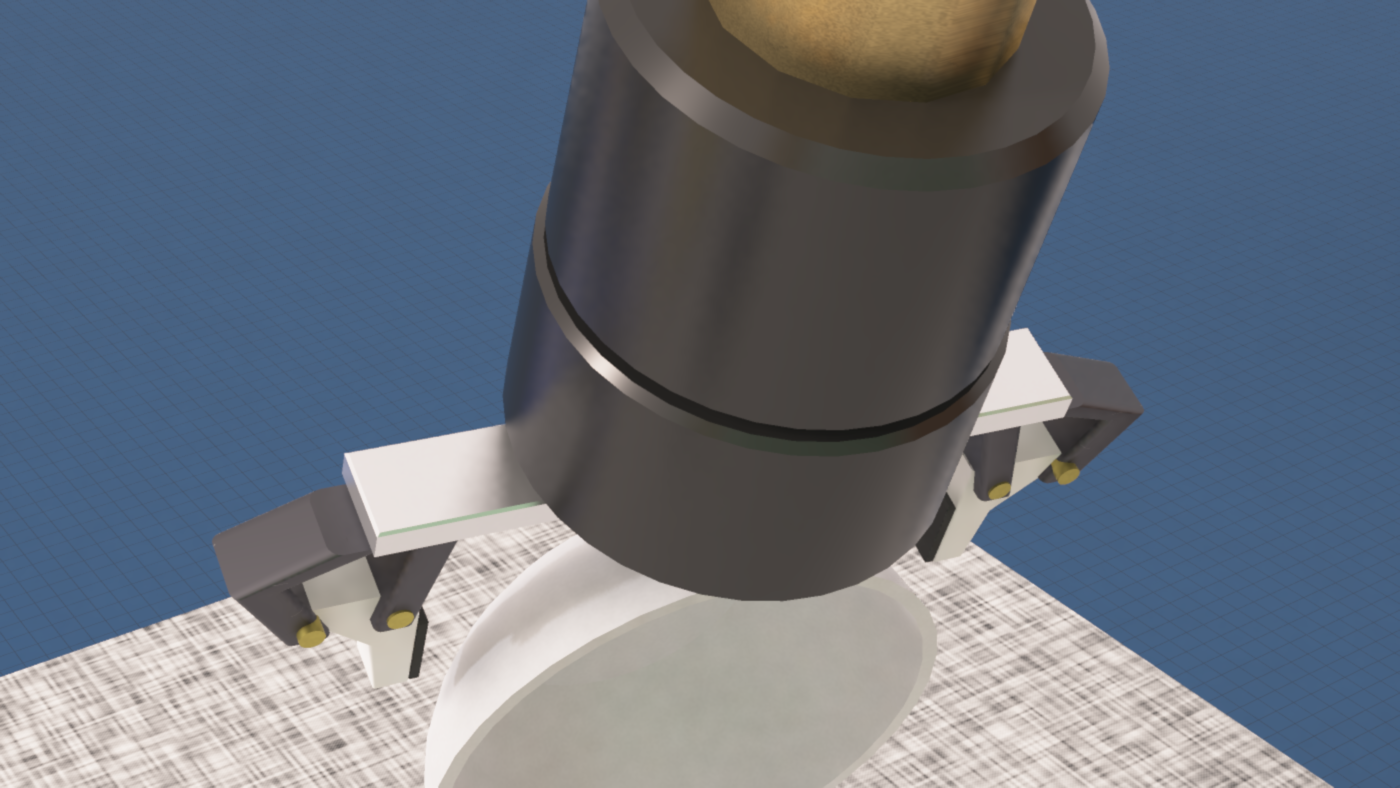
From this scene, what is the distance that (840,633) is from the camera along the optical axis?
462 mm

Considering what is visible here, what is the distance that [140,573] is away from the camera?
2.088m

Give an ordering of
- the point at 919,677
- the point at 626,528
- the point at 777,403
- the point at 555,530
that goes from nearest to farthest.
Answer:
the point at 777,403 < the point at 626,528 < the point at 919,677 < the point at 555,530

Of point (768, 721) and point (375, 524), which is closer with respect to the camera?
point (375, 524)

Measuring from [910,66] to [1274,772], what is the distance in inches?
15.06

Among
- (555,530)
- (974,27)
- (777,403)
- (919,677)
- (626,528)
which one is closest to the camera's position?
(974,27)

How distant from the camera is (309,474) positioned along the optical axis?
88.14 inches

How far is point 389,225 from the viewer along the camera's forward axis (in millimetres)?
2739

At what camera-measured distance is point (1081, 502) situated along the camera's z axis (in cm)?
218.6

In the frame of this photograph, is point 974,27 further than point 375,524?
No

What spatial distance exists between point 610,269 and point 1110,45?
301.6 cm

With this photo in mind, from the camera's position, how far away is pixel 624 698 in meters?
0.473

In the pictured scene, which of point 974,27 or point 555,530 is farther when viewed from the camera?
point 555,530

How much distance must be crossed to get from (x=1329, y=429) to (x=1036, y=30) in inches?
81.19

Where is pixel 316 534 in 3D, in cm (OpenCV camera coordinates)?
(-6.1, 2.2, 36.8)

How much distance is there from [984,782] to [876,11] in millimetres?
372

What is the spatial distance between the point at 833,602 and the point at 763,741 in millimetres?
37

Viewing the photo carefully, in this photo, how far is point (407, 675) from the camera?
40.3 cm

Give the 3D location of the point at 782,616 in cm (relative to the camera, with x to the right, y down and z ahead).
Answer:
(1.7, 4.5, 46.7)

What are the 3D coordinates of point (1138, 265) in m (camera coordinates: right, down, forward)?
(0.497, -0.146, 2.633)

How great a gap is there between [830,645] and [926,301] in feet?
0.516

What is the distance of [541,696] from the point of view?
463 mm

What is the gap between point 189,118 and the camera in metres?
3.035
